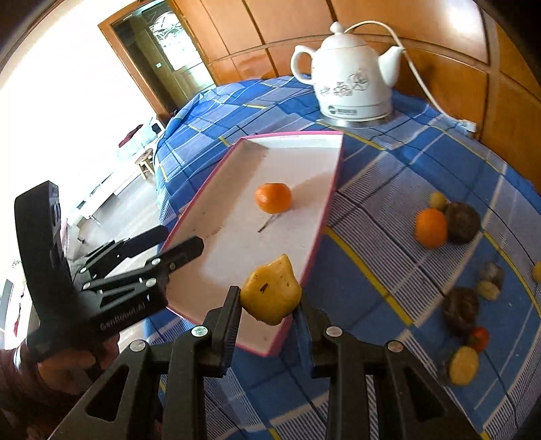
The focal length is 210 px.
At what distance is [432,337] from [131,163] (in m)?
2.48

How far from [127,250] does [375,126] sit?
408 millimetres

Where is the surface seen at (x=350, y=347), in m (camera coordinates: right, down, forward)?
(0.032, 0.042, 0.067)

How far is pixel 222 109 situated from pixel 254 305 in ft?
2.32

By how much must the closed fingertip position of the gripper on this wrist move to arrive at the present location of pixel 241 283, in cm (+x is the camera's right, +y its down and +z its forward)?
(-2.7, 1.3, 8.5)

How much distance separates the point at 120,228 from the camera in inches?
60.73

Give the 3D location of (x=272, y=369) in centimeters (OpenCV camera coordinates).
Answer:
(0.5, 11.7, 15.7)

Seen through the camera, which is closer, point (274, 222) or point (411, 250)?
point (411, 250)

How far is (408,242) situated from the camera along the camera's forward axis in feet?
0.58

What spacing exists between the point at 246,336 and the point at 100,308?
0.13 metres

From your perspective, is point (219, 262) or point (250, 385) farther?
point (219, 262)

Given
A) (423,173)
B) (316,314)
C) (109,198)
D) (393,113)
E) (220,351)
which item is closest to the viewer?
(220,351)

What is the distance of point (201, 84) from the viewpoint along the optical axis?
3.22 metres

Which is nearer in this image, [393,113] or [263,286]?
[263,286]

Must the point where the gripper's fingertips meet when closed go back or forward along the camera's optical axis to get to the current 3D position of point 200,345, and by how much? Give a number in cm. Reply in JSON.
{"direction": "back", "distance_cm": 6.0}

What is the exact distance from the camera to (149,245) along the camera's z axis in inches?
7.69

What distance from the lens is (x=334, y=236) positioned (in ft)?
0.68

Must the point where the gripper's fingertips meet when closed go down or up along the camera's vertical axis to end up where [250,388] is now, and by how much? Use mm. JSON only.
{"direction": "down", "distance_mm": 103}

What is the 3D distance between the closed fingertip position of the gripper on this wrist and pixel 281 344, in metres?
0.07

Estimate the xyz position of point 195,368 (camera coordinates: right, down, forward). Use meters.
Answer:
(-0.024, 0.044, 0.057)

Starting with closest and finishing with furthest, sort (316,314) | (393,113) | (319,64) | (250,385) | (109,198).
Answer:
1. (316,314)
2. (250,385)
3. (319,64)
4. (393,113)
5. (109,198)

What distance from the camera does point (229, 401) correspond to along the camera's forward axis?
0.15 metres

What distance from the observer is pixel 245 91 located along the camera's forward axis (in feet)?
2.08

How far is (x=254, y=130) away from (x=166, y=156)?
0.30 m

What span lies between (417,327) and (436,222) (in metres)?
0.10

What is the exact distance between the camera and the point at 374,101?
0.25m

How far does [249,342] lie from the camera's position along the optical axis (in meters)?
0.18
